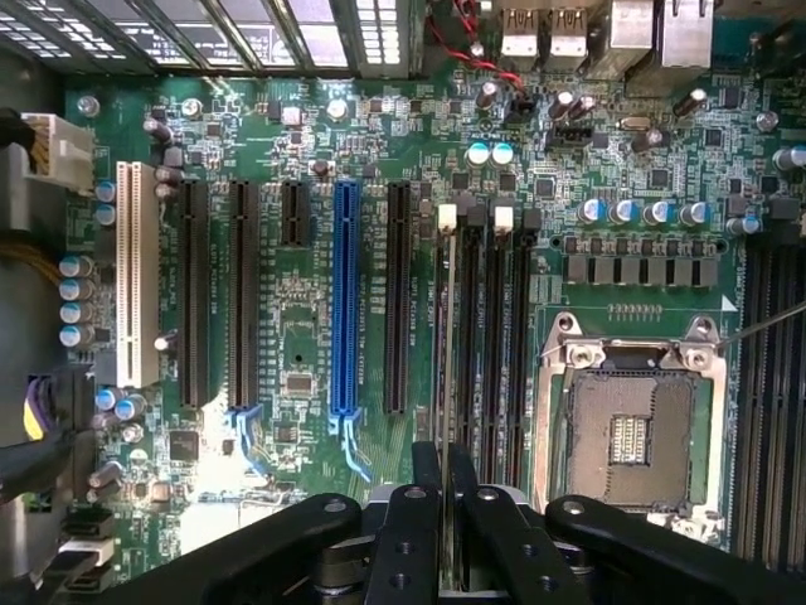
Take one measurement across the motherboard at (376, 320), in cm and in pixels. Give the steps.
Physical size: about 26.9 cm
Edge pixels: (67, 331), (741, 308)
Size in pixels = sqrt((741 - 67)^2 + (331 - 308)^2) = 674 px
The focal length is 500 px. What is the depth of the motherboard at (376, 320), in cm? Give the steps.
Depth = focal length * physical size / size in pixels = 500 * 26.9 / 674 = 20.0 cm
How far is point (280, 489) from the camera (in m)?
0.203
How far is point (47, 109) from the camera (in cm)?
19.3
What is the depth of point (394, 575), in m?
0.077
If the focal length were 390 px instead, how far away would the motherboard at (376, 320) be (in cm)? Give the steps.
Depth = focal length * physical size / size in pixels = 390 * 26.9 / 674 = 15.6 cm
